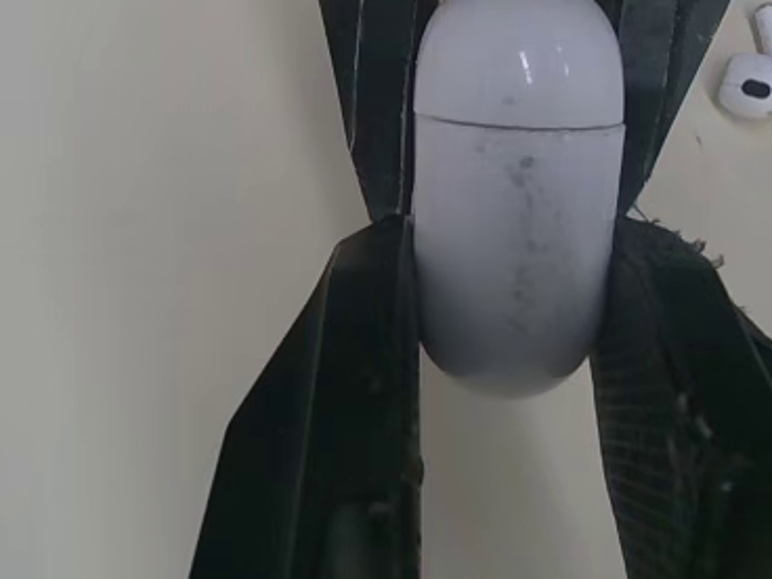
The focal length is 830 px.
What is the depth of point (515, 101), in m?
0.08
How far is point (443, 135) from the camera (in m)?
0.08
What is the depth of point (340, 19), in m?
0.10
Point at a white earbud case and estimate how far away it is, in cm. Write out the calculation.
Pixel: (517, 202)
Edge pixels: (414, 181), (618, 185)
Size in the image = sqrt((618 - 414)^2 + (185 - 181)^2) = 204 px
Actual size ≈ 2.0 cm
Distance from the camera = focal length * actual size / size in the image = 830 * 2.0 / 204 = 8.1 cm
